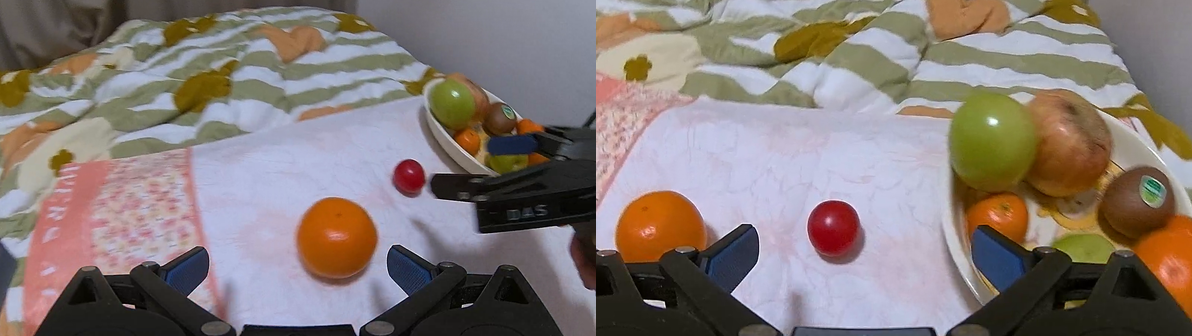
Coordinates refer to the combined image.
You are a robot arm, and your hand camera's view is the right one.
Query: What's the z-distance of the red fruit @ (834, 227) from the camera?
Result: I'd say 20.2 centimeters.
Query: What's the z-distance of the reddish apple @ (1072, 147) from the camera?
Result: I'd say 18.9 centimeters.
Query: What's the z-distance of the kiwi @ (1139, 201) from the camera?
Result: I'd say 18.1 centimeters.
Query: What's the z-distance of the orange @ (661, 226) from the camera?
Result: I'd say 17.5 centimeters.
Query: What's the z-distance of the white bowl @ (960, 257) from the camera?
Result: I'd say 17.3 centimeters.
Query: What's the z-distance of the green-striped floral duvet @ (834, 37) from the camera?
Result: I'd say 66.6 centimeters.
